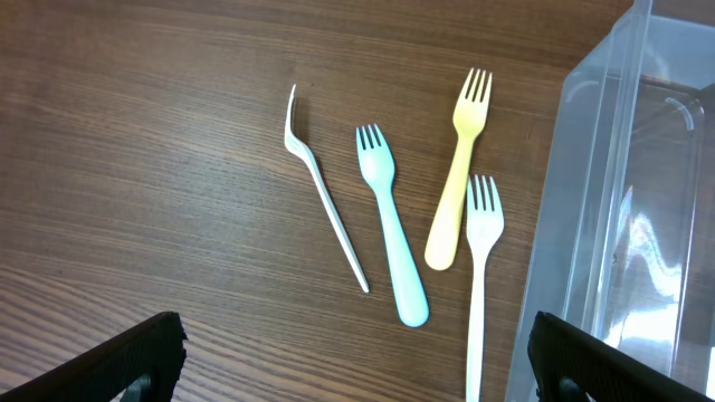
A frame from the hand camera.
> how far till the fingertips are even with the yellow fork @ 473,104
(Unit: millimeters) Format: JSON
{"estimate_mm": 221}
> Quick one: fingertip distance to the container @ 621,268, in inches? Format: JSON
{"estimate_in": 10.4}
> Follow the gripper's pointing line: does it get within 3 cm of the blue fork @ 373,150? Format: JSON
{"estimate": true}
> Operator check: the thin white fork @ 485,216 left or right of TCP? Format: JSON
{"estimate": "right"}
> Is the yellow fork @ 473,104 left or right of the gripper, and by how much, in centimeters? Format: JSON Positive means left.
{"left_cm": -9.1}
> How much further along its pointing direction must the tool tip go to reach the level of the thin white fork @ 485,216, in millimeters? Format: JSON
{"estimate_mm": 163}
